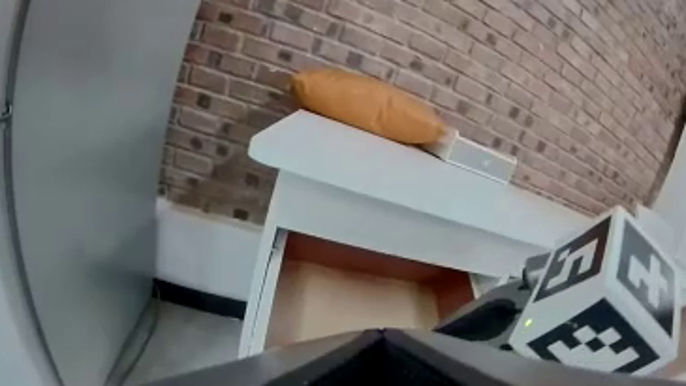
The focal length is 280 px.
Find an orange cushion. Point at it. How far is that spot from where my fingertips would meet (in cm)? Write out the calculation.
Where the fingertips would meet: at (404, 326), depth ≈ 11.0 cm
Orange cushion: at (361, 102), depth ≈ 62.8 cm
Ahead = object depth − fingertip depth = 62.8 − 11.0 = 51.8 cm
Right of the fingertips ≈ -6.1 cm
Down from the fingertips ≈ -26.6 cm
Straight-line distance = √(ahead² + right² + down²) = √(51.8² + (-6.1)² + (-26.6)²) = 58.5 cm
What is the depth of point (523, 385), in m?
0.061
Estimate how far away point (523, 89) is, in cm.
89.4
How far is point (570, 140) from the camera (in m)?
1.021
